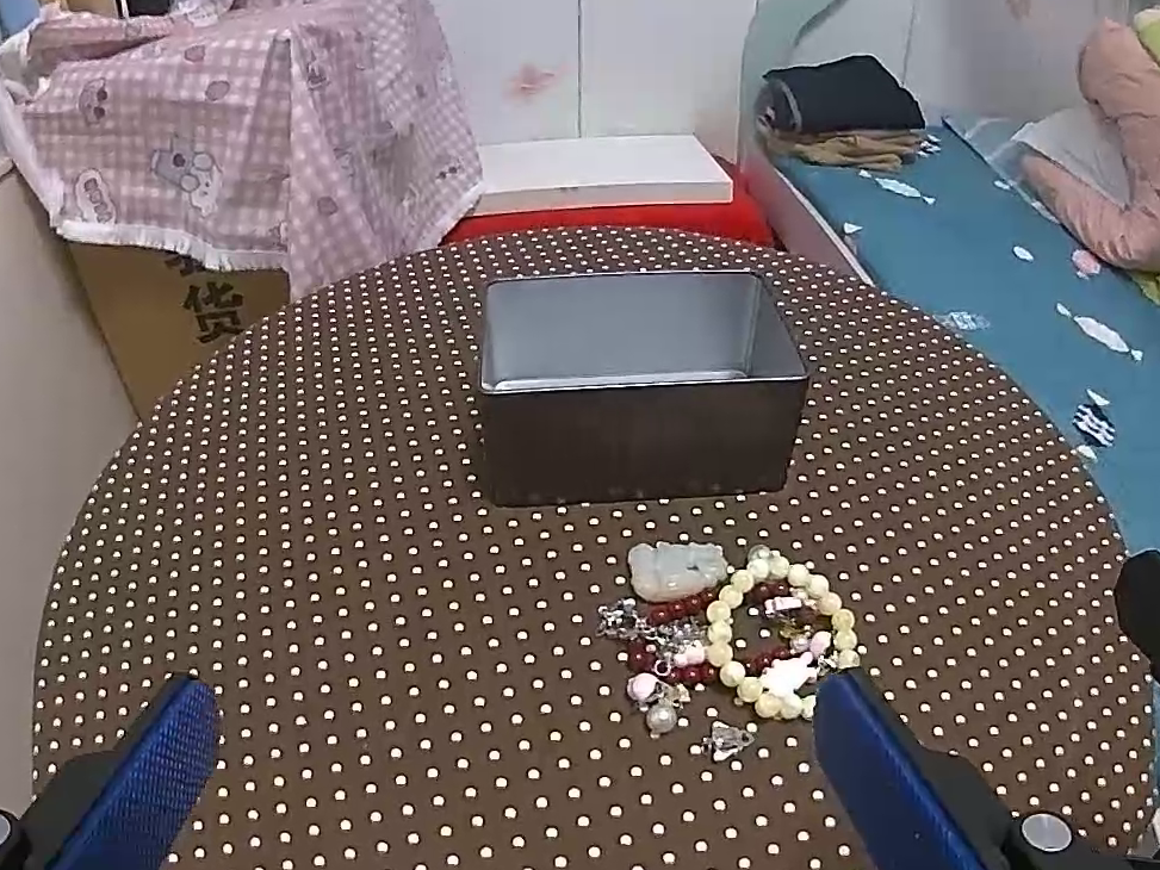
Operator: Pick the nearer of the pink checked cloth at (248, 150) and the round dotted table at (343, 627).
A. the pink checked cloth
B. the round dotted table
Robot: B.
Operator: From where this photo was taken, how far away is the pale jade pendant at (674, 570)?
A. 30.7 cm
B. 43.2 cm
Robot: A.
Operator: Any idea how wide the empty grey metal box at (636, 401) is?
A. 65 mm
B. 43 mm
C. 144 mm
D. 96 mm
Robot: C.
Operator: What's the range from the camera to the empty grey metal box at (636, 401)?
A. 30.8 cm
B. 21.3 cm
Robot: A.
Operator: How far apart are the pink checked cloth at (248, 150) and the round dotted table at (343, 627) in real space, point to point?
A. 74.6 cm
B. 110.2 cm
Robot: A.
